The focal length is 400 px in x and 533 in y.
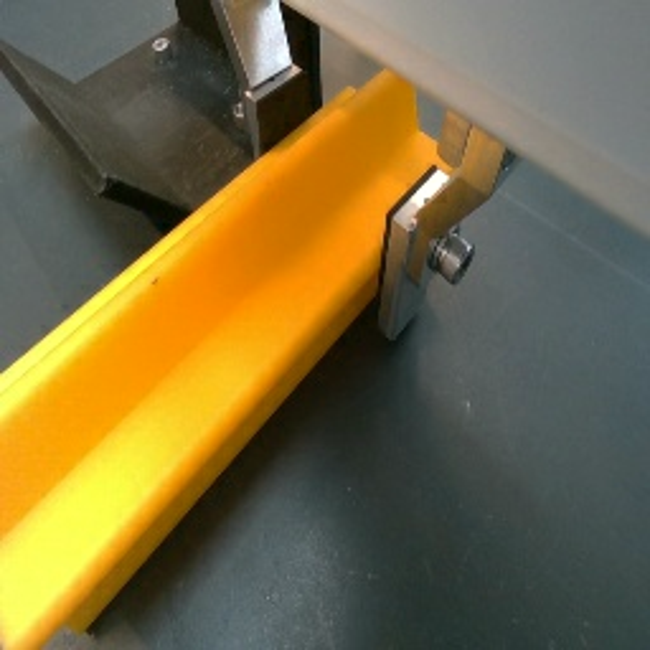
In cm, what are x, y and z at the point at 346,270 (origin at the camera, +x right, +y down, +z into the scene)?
(1.0, -1.4, 13.5)

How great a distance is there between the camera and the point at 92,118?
181 millimetres

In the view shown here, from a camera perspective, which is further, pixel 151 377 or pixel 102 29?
pixel 102 29

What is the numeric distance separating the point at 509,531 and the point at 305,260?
0.087 m

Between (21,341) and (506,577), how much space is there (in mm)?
177

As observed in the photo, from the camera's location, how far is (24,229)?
179 mm

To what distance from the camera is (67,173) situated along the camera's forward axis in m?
0.195

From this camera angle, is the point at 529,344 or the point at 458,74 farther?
the point at 529,344

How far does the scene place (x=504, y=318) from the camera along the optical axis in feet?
0.467

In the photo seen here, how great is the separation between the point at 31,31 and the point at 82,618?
0.964 ft

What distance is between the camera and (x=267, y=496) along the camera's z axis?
4.69 inches

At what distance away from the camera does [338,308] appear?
0.434ft

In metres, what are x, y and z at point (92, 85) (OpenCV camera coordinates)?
(-0.124, -0.099, 0.217)

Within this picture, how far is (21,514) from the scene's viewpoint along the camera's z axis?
0.102m

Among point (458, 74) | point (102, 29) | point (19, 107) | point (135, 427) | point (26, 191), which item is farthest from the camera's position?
point (102, 29)

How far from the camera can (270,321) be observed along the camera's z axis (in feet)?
0.415

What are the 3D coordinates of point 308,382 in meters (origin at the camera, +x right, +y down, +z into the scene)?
(-0.003, 0.015, 0.136)

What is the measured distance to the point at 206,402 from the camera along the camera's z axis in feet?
0.380

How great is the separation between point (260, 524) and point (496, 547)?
0.067 m

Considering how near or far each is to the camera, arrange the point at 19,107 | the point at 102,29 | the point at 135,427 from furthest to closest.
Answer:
the point at 102,29 → the point at 19,107 → the point at 135,427

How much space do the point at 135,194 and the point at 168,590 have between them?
0.327ft

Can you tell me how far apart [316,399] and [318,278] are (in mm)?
31

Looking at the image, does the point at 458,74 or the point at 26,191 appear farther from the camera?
the point at 26,191
